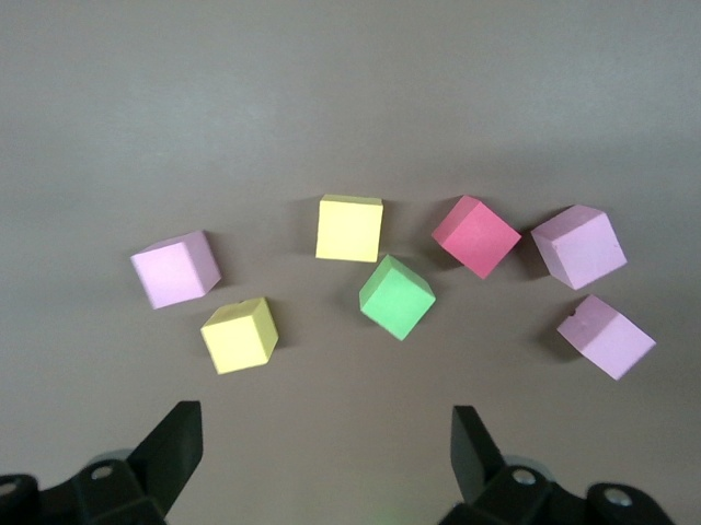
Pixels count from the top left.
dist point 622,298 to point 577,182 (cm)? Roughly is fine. 16cm
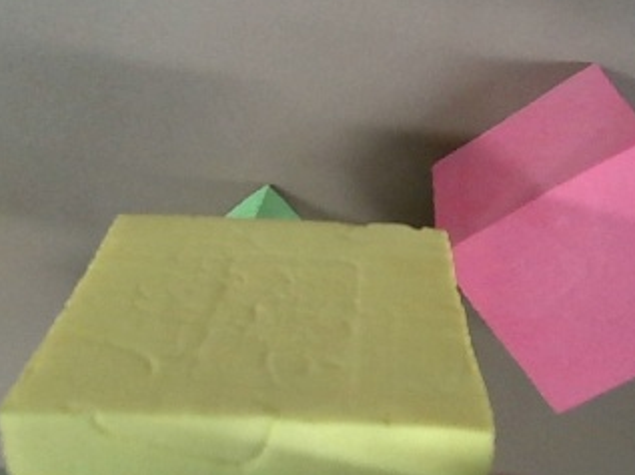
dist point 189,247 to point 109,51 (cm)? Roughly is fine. 12cm
